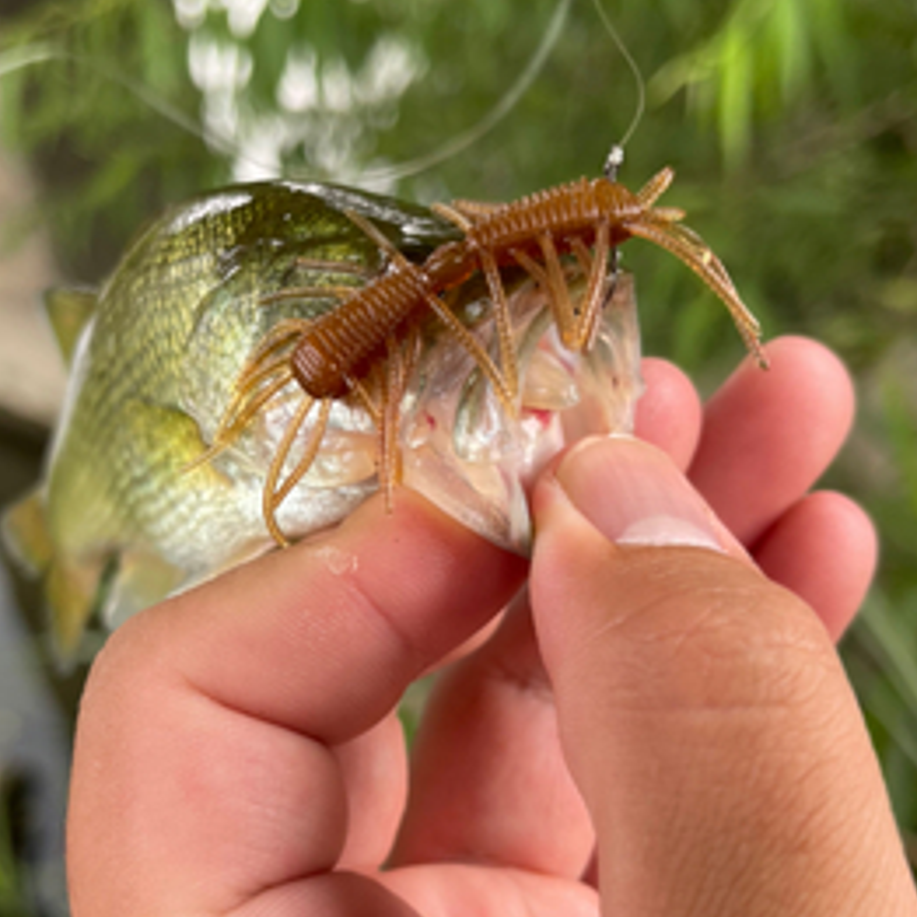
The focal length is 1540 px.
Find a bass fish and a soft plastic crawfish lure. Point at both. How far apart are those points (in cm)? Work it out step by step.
Bass fish: at (334, 376), depth: about 14.9 cm
Soft plastic crawfish lure: at (428, 288), depth: about 14.7 cm
Offset in the image plane: about 1.2 cm
Depth offset = 14.9 - 14.7 = 0.2 cm
Total distance = sqrt(offset in the image plane^2 + depth offset^2) = sqrt(1.2^2 + 0.2^2) = 1.2 cm
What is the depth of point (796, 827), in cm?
12.9
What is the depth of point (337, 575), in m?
0.162
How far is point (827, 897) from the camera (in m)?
0.128
